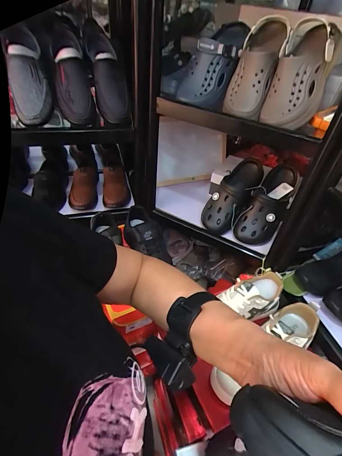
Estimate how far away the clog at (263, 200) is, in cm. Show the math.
Opposite edges: (288, 165), (246, 243)
Real span across the line of sight ≈ 26.8 cm
Span in the image = sqrt((288 - 246)^2 + (243 - 165)^2) = 89 px
Focal length ≈ 260 px
Distance from the camera = focal length * real span / span in the image = 260 * 26.8 / 89 = 78.3 cm
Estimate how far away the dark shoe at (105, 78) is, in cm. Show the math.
Opposite edges: (92, 18), (115, 124)
Real span across the line of sight ≈ 28.8 cm
Span in the image = sqrt((115 - 92)^2 + (124 - 18)^2) = 108 px
Distance from the camera = focal length * real span / span in the image = 260 * 28.8 / 108 = 69.3 cm
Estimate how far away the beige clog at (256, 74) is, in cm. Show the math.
Opposite edges: (274, 15), (237, 117)
Real span across the line of sight ≈ 25.2 cm
Span in the image = sqrt((274 - 237)^2 + (117 - 15)^2) = 109 px
Distance from the camera = focal length * real span / span in the image = 260 * 25.2 / 109 = 60.1 cm
